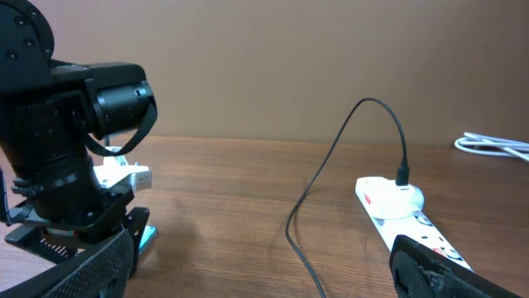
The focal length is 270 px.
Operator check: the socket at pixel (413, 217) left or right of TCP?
Right
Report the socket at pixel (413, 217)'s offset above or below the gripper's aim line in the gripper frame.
15.2 centimeters down
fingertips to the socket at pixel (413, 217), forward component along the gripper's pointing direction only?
20.5 centimeters
